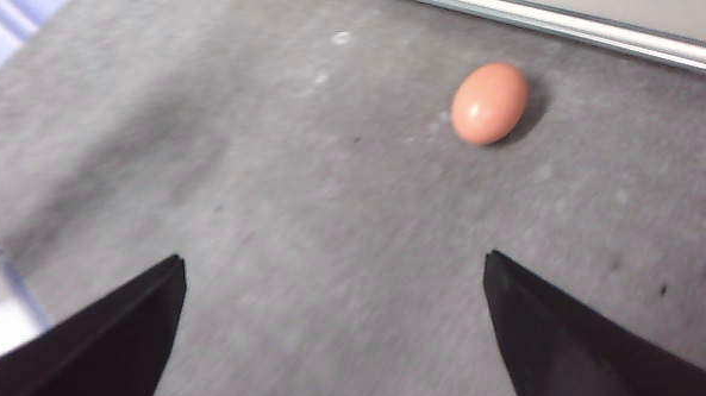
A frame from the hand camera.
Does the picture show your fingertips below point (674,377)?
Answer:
No.
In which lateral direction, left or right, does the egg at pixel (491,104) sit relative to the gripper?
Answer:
right
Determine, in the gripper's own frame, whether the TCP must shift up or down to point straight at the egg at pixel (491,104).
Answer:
Go down.
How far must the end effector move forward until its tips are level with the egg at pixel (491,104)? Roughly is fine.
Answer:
0.22 m from the fingertips.
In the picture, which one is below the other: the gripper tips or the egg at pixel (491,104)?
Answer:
In the picture, the gripper tips are below the egg at pixel (491,104).
